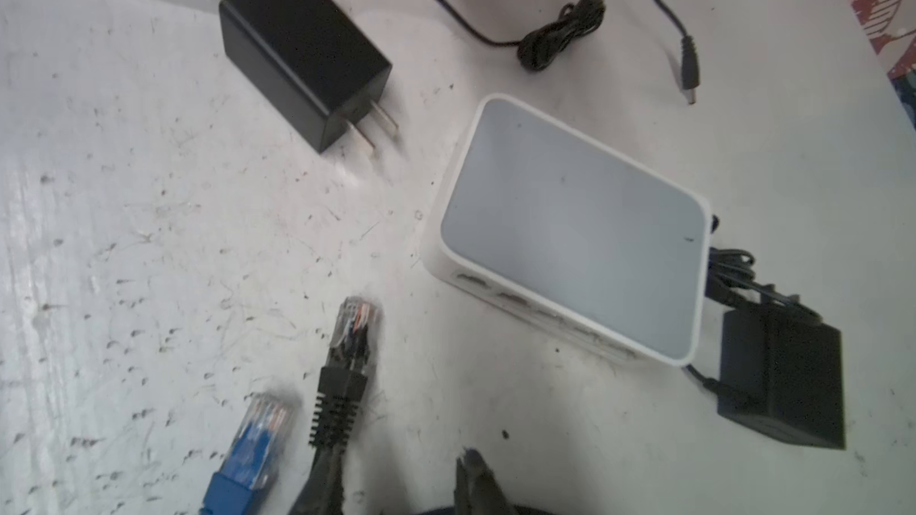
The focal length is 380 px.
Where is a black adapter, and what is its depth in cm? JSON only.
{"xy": [303, 53], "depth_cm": 12.6}
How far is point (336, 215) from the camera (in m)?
0.143
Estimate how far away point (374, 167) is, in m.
0.152
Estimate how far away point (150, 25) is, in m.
0.138
